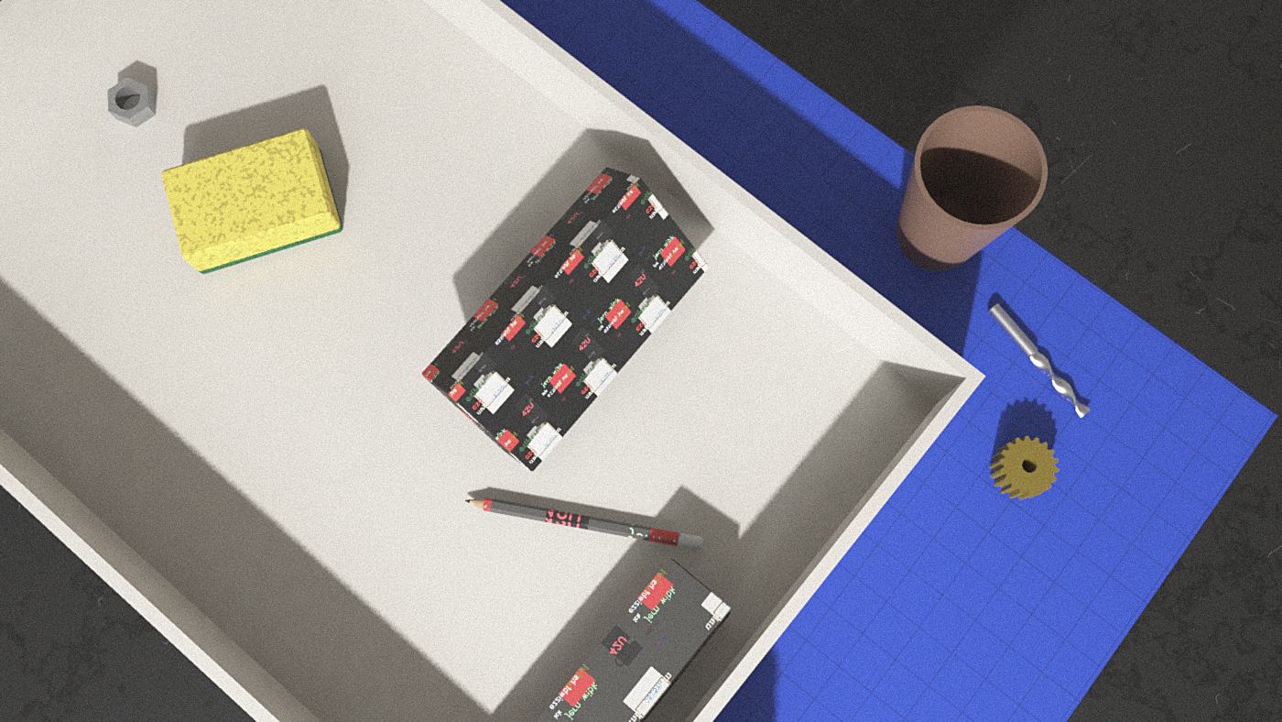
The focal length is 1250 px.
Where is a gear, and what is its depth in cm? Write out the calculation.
Location: (1032, 463)
Edges: (996, 480), (1051, 455)
Size in the image = sqrt((1051 - 996)^2 + (480 - 455)^2) = 60 px
Real size: about 3.6 cm
Distance = focal length * real size / size in the image = 1250 * 3.6 / 60 = 75.0 cm
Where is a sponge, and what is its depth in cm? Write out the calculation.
Location: (251, 202)
Edges: (174, 224), (328, 178)
Size in the image = sqrt((328 - 174)^2 + (224 - 178)^2) = 161 px
Real size: about 9.8 cm
Distance = focal length * real size / size in the image = 1250 * 9.8 / 161 = 76.1 cm
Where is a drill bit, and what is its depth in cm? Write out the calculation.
Location: (1035, 355)
Edges: (992, 306), (1085, 413)
Size in the image = sqrt((1085 - 992)^2 + (413 - 306)^2) = 142 px
Real size: about 8.7 cm
Distance = focal length * real size / size in the image = 1250 * 8.7 / 142 = 76.6 cm
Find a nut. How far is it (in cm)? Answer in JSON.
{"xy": [124, 93], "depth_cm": 81.8}
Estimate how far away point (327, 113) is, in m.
0.822
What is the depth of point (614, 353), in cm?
74.9
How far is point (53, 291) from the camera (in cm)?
79.4
